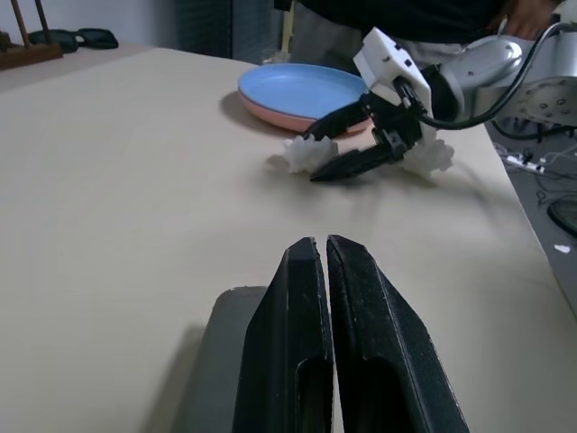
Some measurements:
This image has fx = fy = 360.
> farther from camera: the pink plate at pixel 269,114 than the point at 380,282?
Yes
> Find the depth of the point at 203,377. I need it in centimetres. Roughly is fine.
14 cm
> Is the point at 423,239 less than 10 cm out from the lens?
No
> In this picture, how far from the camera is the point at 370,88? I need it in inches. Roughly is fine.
11 in
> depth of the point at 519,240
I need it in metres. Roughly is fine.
0.29 m
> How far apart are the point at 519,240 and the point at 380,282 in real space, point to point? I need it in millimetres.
281 mm
